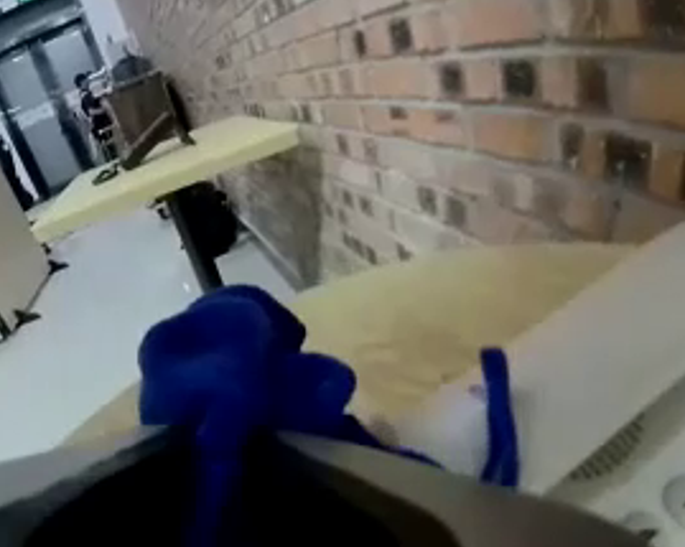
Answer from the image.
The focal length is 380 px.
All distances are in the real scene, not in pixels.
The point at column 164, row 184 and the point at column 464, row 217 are 54.7cm apart.
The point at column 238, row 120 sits 114.4cm from the camera.
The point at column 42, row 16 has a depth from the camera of 359.1cm.
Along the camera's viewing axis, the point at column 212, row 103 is 159.6cm out.
